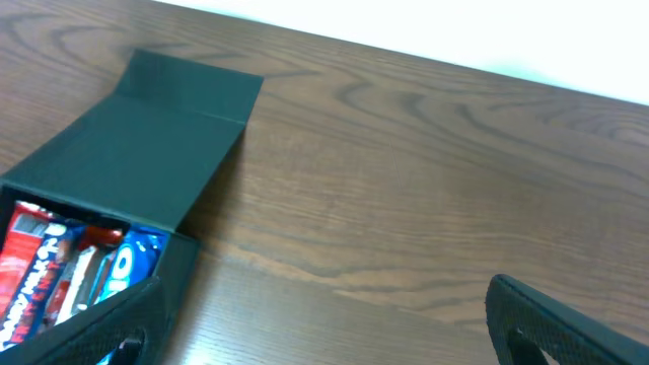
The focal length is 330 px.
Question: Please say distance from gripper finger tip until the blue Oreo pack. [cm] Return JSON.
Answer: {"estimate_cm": 29.4}

